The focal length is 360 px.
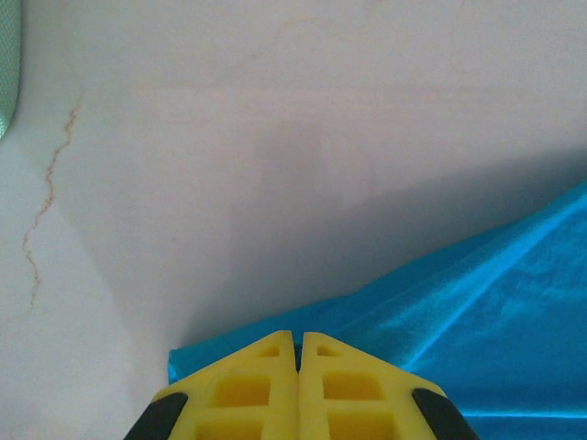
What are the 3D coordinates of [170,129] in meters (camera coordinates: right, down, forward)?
(-0.053, -0.039, 0.154)

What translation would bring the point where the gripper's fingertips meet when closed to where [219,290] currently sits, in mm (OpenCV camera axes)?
(-36, -2, 74)

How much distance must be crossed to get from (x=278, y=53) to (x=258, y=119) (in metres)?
0.03

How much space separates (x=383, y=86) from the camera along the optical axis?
6.03 inches

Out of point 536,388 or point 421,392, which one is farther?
point 536,388

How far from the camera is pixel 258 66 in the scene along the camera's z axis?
0.494 feet

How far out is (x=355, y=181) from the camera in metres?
0.16

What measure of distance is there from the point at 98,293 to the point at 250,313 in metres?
0.07

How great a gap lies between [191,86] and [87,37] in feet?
0.15

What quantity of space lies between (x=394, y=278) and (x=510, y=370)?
0.07 m

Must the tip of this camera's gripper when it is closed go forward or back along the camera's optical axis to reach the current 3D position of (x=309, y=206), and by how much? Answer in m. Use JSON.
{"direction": "forward", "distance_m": 0.068}

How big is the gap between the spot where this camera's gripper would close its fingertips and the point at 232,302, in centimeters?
8.2

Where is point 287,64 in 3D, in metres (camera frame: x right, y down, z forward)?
(-0.003, -0.065, 0.151)

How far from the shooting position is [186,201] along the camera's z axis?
16.0 cm

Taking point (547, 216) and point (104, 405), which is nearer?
point (547, 216)

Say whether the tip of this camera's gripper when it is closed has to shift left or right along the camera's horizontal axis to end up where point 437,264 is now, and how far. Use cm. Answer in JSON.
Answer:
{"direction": "right", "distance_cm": 6.2}

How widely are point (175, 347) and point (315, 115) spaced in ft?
0.42

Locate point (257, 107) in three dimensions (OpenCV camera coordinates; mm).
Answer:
(-16, -48, 154)

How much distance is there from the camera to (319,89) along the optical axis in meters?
0.15

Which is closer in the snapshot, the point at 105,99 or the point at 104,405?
the point at 105,99

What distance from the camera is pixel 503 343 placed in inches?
6.60

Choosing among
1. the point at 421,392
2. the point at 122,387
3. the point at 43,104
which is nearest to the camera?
the point at 421,392

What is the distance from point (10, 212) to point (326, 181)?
0.463 ft

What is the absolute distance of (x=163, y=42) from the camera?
0.485ft

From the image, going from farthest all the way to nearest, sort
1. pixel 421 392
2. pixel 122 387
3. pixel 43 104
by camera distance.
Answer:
pixel 122 387, pixel 43 104, pixel 421 392

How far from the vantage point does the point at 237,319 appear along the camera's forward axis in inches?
6.72

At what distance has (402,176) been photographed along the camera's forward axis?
0.16m
